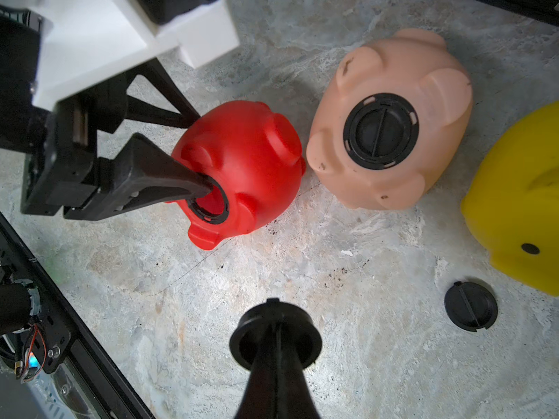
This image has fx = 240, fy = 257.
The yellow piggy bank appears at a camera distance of 13cm.
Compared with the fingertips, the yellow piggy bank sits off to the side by 14cm to the right.
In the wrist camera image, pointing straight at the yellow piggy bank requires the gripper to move up.
